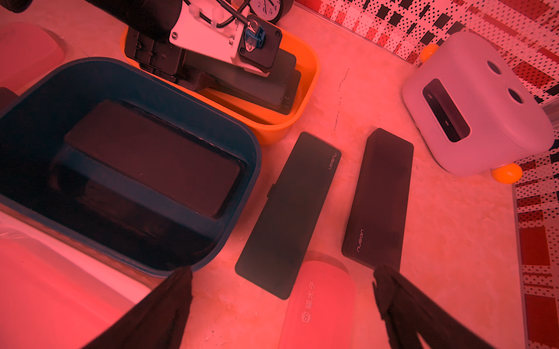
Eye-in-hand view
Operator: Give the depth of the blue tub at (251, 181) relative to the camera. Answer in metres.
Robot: 0.213 metres
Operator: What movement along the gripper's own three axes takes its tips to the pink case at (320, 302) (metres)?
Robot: right 0.045 metres, then down 0.144 metres, then forward 0.080 metres
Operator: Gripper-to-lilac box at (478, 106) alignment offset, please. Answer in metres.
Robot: right 0.273 metres, then up 0.042 metres
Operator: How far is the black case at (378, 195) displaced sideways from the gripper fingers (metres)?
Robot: right 0.138 metres
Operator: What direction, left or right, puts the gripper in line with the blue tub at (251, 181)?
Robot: left
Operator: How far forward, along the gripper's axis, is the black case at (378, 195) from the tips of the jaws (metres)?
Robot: 0.176 metres
